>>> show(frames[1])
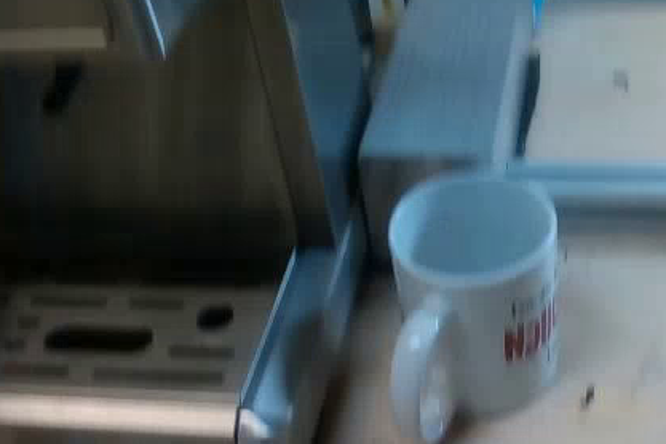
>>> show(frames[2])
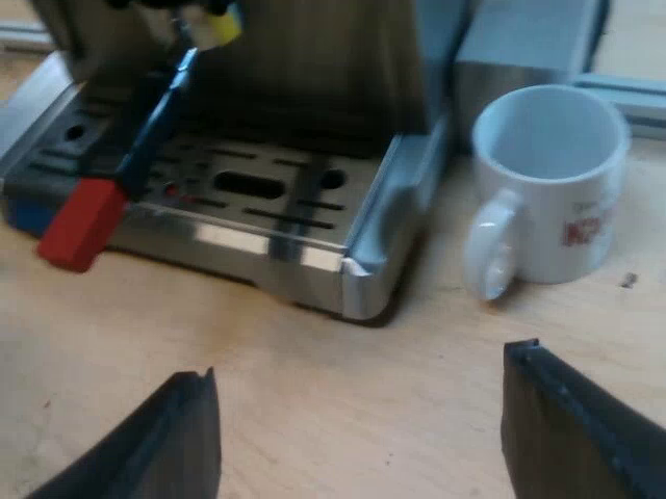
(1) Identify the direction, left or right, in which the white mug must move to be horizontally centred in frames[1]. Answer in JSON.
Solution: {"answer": "left"}
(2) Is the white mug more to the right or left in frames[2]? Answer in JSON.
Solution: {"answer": "right"}
